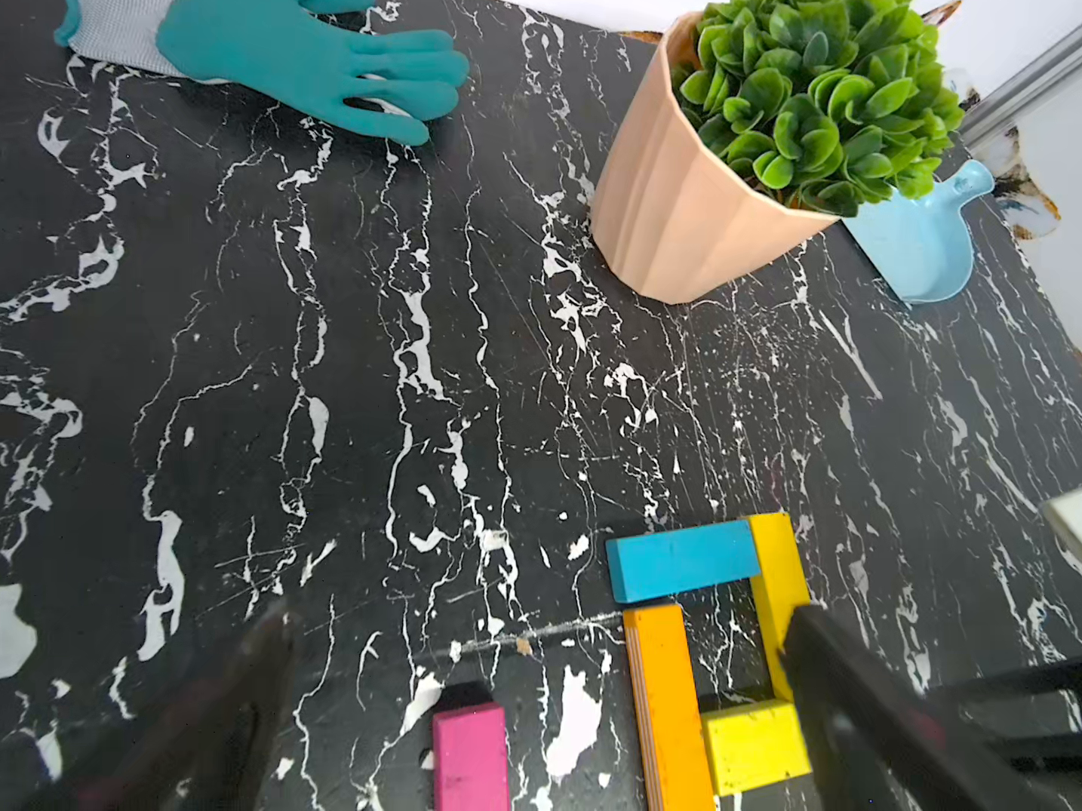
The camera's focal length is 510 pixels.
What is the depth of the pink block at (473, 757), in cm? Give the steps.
Real span ≈ 3.0 cm
Edge pixels: (435, 759), (506, 756)
Span in pixels = √((506 − 435)² + (759 − 756)²) = 71 px
Distance = focal length × real span ÷ span in pixels = 510 × 3.0 ÷ 71 = 21.5 cm
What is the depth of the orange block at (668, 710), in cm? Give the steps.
Real span ≈ 3.1 cm
Edge pixels: (636, 715), (697, 706)
Span in pixels = √((697 − 636)² + (715 − 706)²) = 62 px
Distance = focal length × real span ÷ span in pixels = 510 × 3.1 ÷ 62 = 25.5 cm
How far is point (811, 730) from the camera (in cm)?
8.7
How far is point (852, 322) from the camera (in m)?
0.427
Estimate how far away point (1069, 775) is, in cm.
17.0
